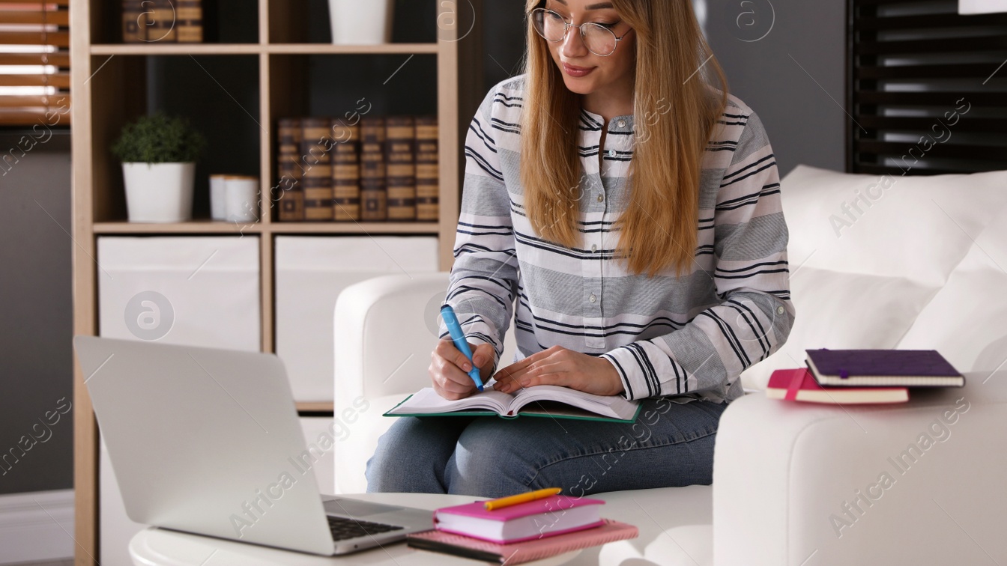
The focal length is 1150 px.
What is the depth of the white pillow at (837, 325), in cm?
187.3
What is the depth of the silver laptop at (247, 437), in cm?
105.4
